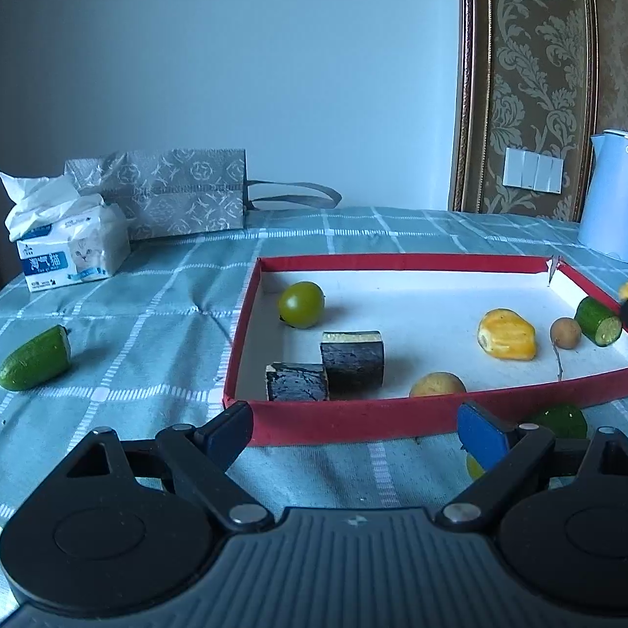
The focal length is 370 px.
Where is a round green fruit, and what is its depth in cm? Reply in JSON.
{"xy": [301, 304], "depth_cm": 26.4}
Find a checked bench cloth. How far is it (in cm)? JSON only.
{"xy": [140, 325], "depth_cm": 27.2}
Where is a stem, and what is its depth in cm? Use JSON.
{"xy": [559, 364], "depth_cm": 25.1}
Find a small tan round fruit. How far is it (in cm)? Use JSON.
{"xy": [438, 384], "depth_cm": 18.7}
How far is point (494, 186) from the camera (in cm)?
74.9
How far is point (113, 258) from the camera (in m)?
0.358
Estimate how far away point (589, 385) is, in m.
0.188
